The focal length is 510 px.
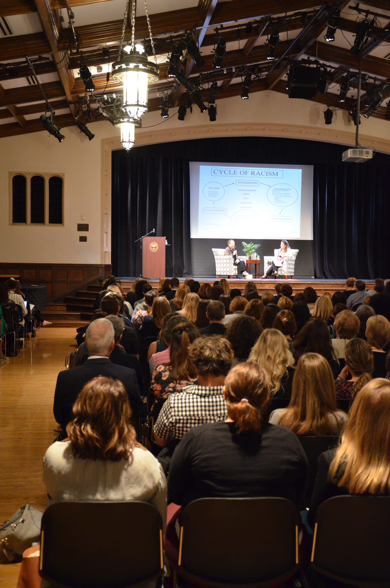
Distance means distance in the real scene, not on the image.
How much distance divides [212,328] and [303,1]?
6955mm

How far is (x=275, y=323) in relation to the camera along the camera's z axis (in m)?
4.13

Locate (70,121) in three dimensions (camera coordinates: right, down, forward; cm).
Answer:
(-324, -449, 1325)

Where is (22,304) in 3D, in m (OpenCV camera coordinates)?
(-2.69, 0.16, 7.97)

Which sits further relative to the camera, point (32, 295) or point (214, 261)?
point (214, 261)

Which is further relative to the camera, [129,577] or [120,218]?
[120,218]

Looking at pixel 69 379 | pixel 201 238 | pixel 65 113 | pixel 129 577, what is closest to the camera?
pixel 129 577

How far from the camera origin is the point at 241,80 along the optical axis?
13391 millimetres

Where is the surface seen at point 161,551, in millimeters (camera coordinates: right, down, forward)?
(-109, 833, 1648)

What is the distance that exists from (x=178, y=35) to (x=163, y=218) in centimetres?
678

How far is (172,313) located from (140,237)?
429 inches

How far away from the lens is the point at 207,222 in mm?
15141

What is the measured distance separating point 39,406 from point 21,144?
9.95 m

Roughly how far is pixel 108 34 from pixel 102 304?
5929 millimetres

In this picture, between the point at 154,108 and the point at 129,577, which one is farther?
the point at 154,108

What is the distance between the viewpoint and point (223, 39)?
871 centimetres

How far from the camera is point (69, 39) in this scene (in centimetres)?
801

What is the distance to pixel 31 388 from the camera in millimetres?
6020

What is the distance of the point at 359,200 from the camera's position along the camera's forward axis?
52.6ft

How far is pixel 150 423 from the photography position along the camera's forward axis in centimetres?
317

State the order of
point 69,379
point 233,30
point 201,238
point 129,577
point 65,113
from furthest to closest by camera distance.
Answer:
point 201,238
point 65,113
point 233,30
point 69,379
point 129,577

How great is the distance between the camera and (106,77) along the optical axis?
10664 millimetres

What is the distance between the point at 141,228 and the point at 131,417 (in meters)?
12.5
